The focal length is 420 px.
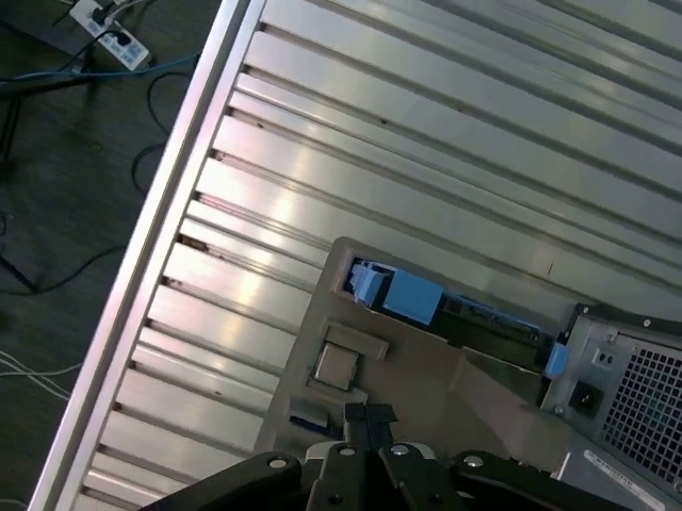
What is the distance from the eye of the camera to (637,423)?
0.29m

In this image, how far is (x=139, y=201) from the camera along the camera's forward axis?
1181mm

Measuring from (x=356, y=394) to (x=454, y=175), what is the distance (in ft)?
0.69

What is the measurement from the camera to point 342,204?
0.38m

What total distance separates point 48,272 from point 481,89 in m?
1.25

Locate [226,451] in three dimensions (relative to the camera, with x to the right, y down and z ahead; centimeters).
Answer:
(-10.0, 17.1, 37.5)

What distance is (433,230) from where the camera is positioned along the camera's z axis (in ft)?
1.24

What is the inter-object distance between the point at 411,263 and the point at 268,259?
0.416 ft

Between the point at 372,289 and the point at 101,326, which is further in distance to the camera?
the point at 101,326

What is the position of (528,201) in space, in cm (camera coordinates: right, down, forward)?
(17.1, -5.3, 37.9)

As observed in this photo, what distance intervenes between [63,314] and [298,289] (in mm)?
1105

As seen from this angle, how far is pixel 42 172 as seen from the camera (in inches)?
45.91

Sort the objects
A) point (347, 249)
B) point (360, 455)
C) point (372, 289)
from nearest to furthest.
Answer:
point (360, 455)
point (372, 289)
point (347, 249)

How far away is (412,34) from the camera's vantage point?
0.37m

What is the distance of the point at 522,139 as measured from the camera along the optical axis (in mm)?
378

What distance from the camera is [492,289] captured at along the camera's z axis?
0.38 metres

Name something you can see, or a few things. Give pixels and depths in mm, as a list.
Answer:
- disk (426, 301): 216 mm
